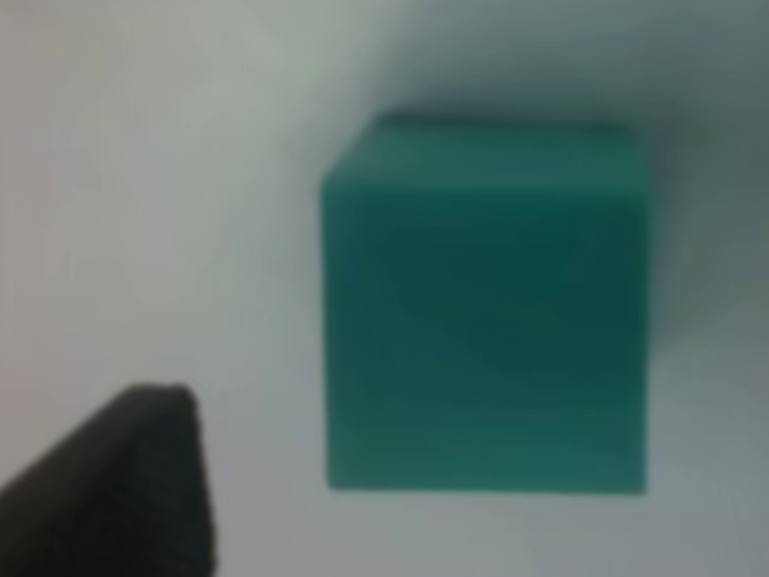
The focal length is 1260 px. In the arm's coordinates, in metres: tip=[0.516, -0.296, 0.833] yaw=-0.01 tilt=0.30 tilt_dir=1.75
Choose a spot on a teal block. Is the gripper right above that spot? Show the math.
Teal block: pixel (488, 305)
Going straight down, the gripper lands at: (590, 332)
Error right in the image ≈ -0.012 m
Error up in the image ≈ 0.004 m
Image right, in the arm's axes = (cos(yaw), sin(yaw)) = (cos(-0.01), sin(-0.01)) = (1.000, -0.010)
Image up, in the arm's axes = (-sin(yaw), cos(yaw)) = (0.010, 1.000)
Move = error right · image right + error up · image up = -0.012 · (1.000, -0.010) + 0.004 · (0.010, 1.000) = (-0.012, 0.004) m
Goal = tip + move = (0.516, -0.296) + (-0.012, 0.004) = (0.504, -0.292) m
Distance to move = √((-0.012)² + 0.004²) = 0.013 m
Lined up (within 0.02 m)? 0.013 < 0.02, so yes
